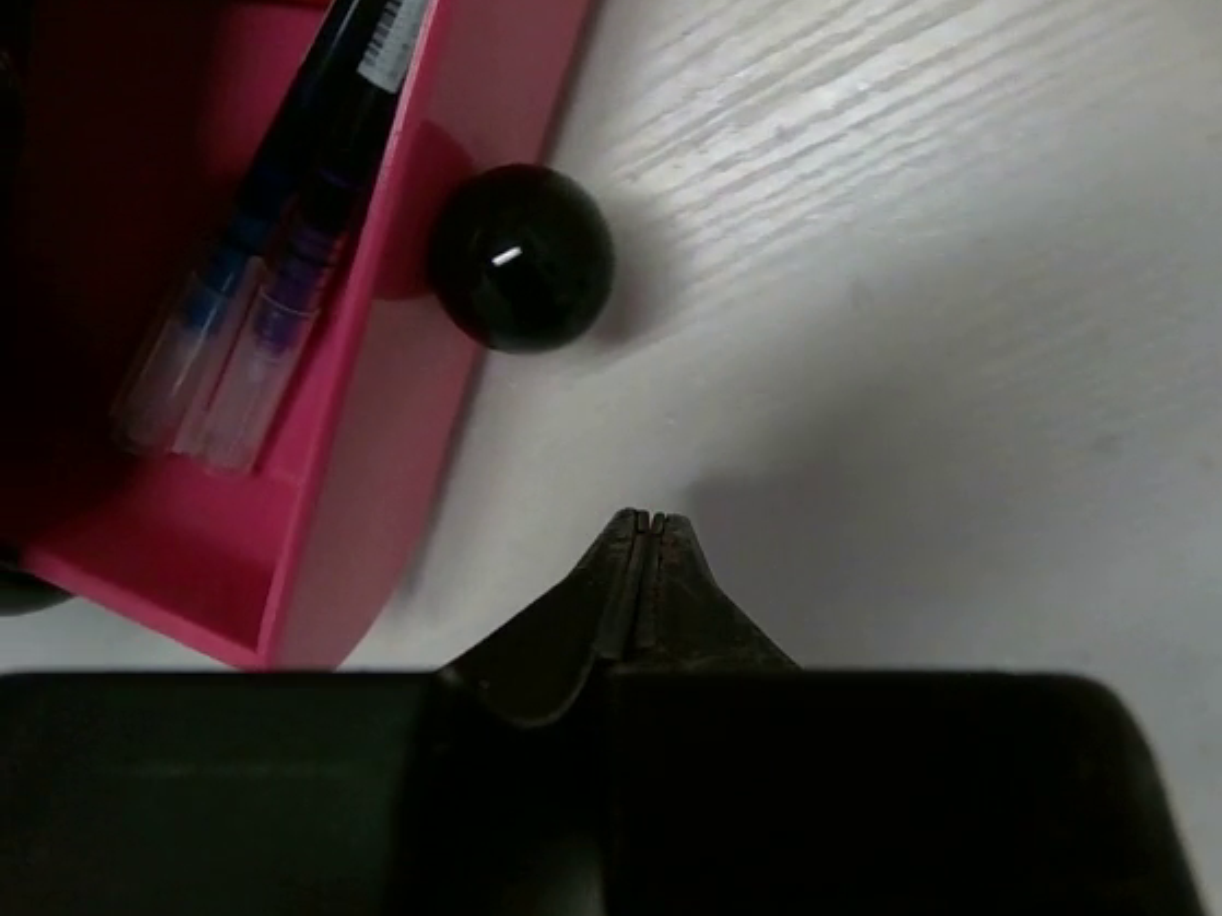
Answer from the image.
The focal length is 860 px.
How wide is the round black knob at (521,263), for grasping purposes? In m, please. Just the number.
0.029
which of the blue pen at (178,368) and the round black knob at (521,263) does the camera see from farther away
blue pen
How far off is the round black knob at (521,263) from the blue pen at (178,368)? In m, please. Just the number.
0.084
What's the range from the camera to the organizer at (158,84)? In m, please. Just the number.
0.164
